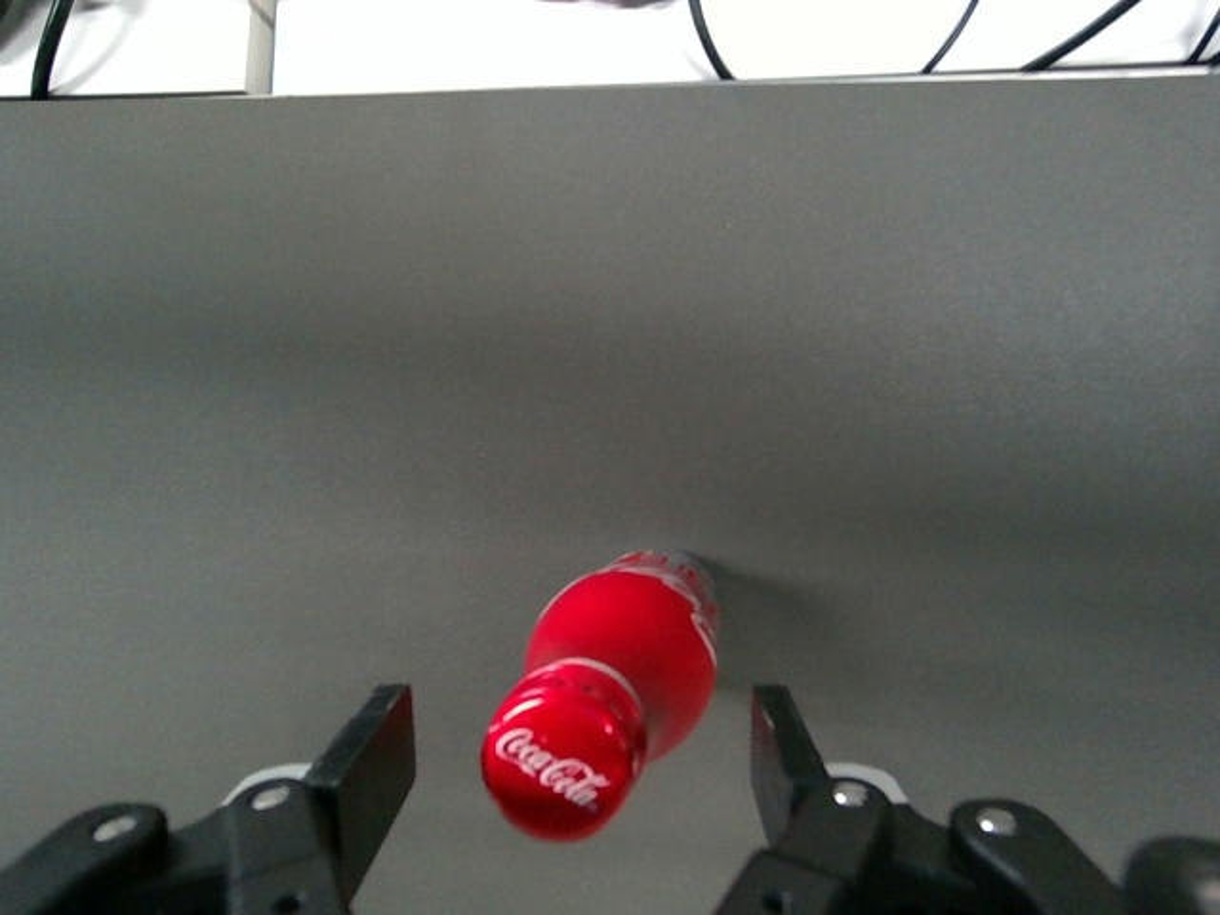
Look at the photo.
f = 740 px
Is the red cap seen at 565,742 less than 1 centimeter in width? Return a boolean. false
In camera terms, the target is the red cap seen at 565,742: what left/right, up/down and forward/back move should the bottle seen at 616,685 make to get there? left 0.8 centimeters, then down 0.7 centimeters, then back 0.7 centimeters
